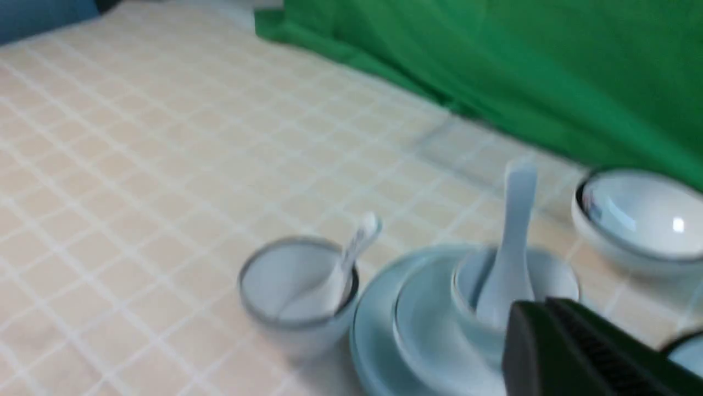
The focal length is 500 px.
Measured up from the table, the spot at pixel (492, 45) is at 0.086 meters.
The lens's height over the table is 0.332 meters.
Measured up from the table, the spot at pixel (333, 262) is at 0.070 meters.
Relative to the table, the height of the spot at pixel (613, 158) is 0.020 meters.
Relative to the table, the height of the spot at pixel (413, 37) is 0.063 meters.
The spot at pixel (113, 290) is 0.000 meters above the table.
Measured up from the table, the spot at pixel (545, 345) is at 0.252 meters.
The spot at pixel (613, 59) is 0.112 meters above the table.
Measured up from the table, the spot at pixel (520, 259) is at 0.091 meters.
